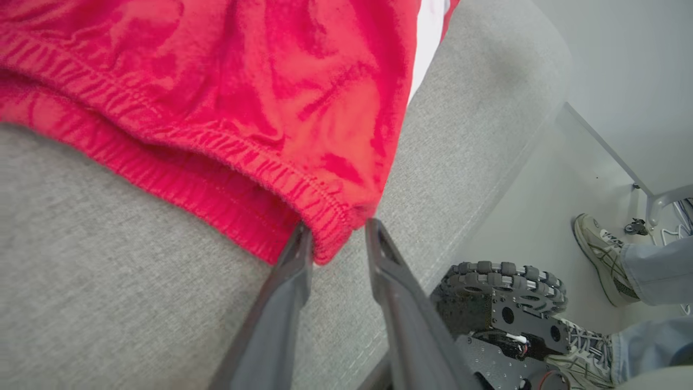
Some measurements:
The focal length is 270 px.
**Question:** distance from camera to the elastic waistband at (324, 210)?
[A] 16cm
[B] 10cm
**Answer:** B

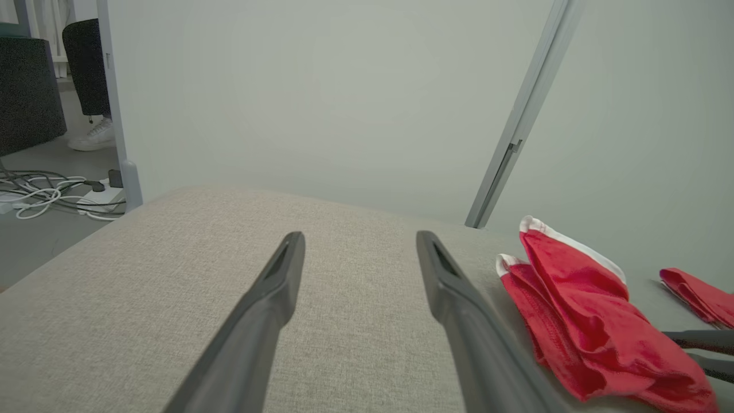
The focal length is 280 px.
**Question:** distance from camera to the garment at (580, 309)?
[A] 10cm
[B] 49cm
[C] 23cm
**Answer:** C

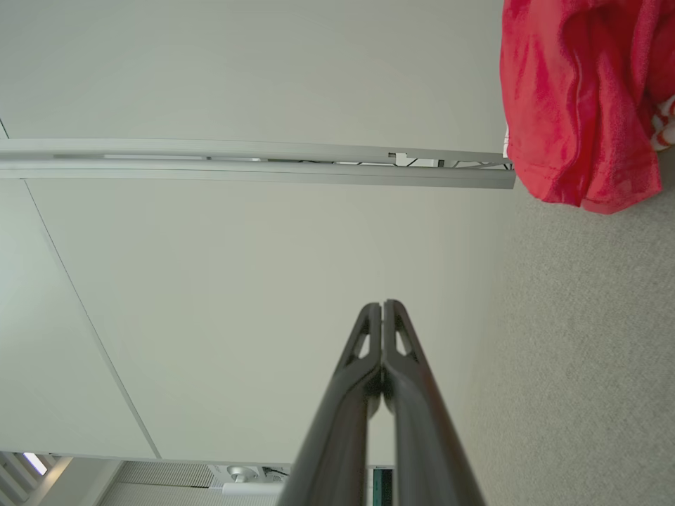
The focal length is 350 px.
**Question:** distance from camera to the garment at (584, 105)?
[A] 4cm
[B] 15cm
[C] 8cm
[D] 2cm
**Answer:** B

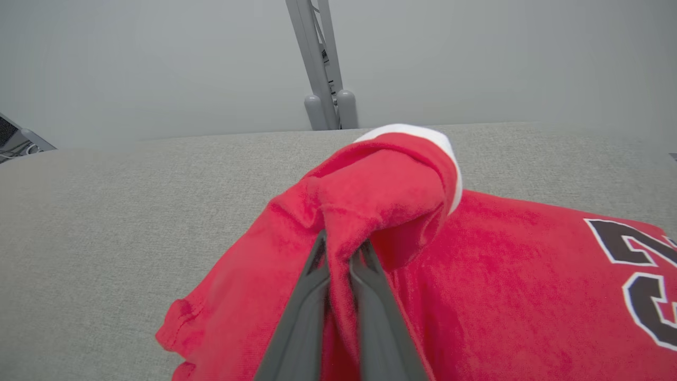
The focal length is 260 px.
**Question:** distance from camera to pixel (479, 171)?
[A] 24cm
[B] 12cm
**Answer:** A

